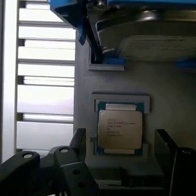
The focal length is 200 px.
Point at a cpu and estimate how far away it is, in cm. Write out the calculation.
Pixel: (119, 129)
Edge pixels: (119, 153), (121, 103)
Apparent span = √((121 - 119)² + (153 - 103)²) = 50 px
True span ≈ 4.8 cm
Depth = focal length · true span / apparent span = 200 · 4.8 / 50 = 19.2 cm
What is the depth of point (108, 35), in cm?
8.0
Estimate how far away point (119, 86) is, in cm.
19.9
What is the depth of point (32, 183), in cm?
9.3
